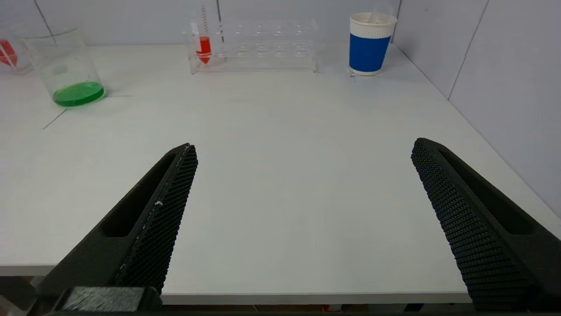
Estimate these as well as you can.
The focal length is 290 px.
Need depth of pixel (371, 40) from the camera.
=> Approximately 47.0 cm.
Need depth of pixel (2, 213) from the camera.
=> Approximately 28.1 cm.
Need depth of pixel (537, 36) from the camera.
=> Approximately 28.8 cm.
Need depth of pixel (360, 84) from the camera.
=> Approximately 49.4 cm.
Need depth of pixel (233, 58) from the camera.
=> Approximately 54.6 cm.
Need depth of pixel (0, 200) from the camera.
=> Approximately 29.4 cm.
